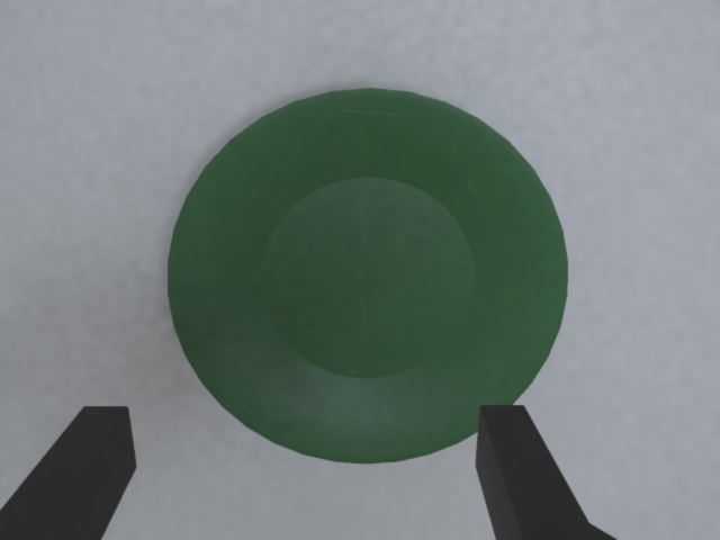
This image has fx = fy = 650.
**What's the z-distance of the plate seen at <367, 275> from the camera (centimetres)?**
Maybe 26.6 cm.

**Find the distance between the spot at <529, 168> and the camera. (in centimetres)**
I'd estimate 23.9 cm.

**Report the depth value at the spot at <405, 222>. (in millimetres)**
Around 259 mm.

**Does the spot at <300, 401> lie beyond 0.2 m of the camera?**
yes

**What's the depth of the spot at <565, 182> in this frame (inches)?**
Depth: 10.2 in.

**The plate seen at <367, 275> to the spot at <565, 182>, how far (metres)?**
roughly 0.087 m

